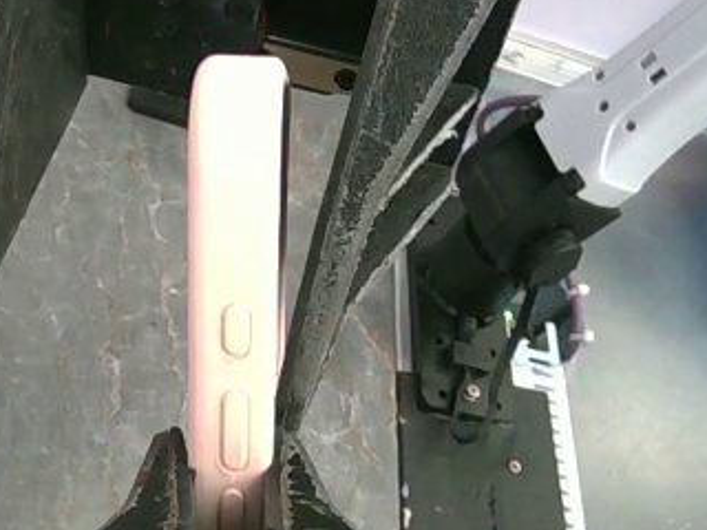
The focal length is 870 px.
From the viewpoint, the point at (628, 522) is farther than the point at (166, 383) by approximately 0.087 meters.
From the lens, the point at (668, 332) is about 0.698 meters away.
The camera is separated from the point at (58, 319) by 0.486 meters.
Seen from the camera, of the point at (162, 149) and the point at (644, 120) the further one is the point at (162, 149).
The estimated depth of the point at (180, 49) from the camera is 0.192 meters.
